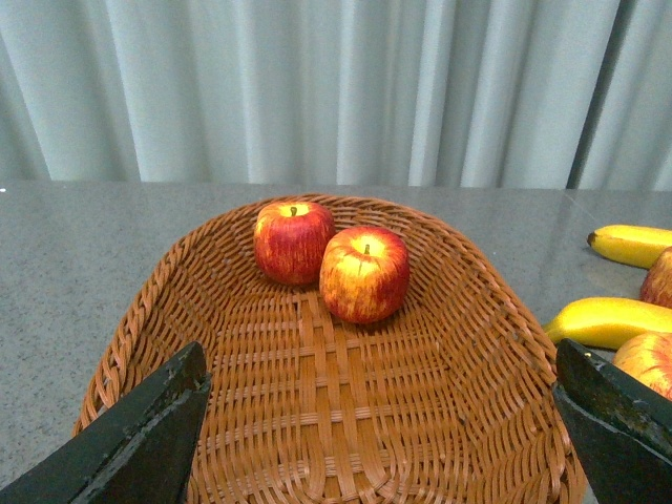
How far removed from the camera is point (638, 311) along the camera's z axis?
311 mm

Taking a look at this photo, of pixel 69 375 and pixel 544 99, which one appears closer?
pixel 69 375

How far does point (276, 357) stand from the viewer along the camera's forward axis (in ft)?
0.976

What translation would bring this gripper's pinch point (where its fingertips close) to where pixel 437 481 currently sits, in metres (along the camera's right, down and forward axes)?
(0.045, 0.096, 0.117)

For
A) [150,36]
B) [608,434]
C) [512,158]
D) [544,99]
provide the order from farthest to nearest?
[512,158] → [544,99] → [150,36] → [608,434]

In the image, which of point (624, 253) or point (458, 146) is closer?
point (624, 253)

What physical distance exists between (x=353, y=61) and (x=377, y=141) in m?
0.124

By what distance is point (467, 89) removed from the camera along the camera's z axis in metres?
0.599

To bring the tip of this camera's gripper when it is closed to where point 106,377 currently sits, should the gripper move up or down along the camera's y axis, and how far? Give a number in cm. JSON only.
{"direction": "down", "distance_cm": 3.8}

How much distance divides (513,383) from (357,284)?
11.5 centimetres

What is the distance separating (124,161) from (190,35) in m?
0.236

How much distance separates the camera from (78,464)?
0.205ft

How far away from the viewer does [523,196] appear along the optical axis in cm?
61.2

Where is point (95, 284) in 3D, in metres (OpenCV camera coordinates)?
(-0.228, 0.024, 0.393)

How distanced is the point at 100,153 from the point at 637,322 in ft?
2.336

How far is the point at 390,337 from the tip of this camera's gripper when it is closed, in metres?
0.219

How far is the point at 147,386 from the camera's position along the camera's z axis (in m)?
0.080

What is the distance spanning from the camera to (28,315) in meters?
0.352

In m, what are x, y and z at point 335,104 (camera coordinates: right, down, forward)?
(-0.001, -0.221, 0.601)

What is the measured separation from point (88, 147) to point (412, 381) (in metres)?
0.609

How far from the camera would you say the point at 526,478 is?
0.189 m

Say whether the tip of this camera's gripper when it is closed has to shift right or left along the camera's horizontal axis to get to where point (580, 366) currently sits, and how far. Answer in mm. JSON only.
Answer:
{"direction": "right", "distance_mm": 43}

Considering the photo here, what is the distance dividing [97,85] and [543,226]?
0.654 metres

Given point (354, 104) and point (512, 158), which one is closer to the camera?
point (354, 104)

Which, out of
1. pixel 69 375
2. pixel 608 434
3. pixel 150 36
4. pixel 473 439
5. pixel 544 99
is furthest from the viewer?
pixel 544 99

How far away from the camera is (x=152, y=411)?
0.244 feet

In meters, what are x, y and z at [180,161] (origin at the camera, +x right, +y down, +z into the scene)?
(-0.236, -0.148, 0.633)
